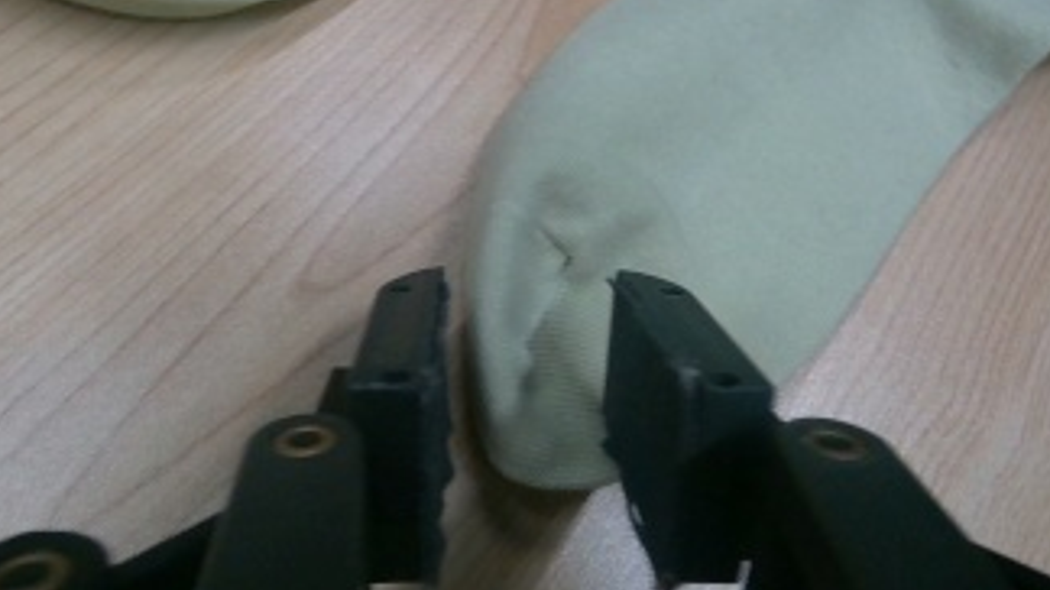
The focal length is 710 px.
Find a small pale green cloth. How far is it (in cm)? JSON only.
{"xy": [724, 144], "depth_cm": 13.0}
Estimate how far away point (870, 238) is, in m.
0.13
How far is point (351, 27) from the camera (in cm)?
13.5
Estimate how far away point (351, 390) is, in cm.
7.1
